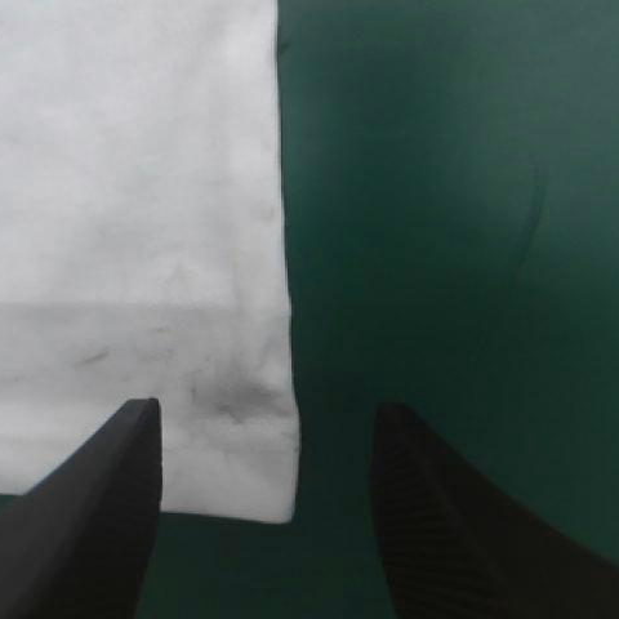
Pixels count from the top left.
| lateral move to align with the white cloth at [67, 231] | 4.4 centimetres to the left |
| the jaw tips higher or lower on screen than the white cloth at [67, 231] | lower |
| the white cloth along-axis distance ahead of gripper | 3.2 centimetres |
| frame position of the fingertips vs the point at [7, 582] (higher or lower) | higher |
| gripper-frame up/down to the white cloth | 3.4 centimetres up |
